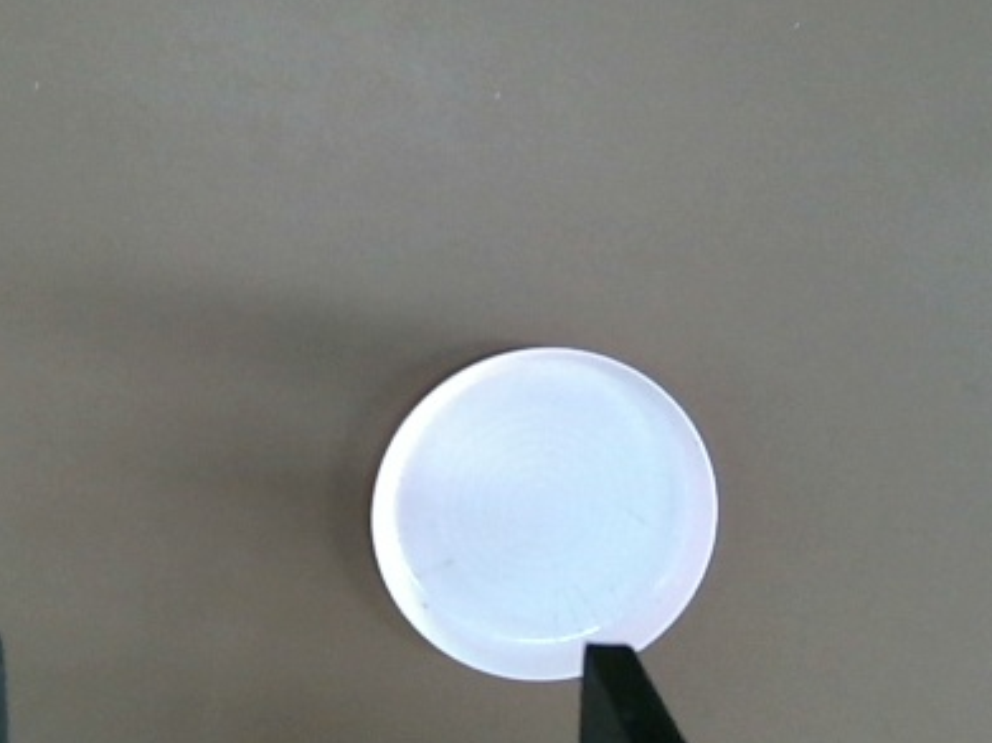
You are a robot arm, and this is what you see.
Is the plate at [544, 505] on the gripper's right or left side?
Right
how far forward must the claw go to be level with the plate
362 mm
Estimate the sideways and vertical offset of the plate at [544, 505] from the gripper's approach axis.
111 mm right / 90 mm down
